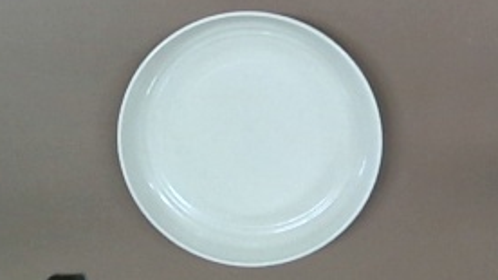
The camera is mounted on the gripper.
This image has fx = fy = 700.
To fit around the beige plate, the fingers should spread 20.0 centimeters.
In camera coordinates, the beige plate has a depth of 54.2 centimeters.
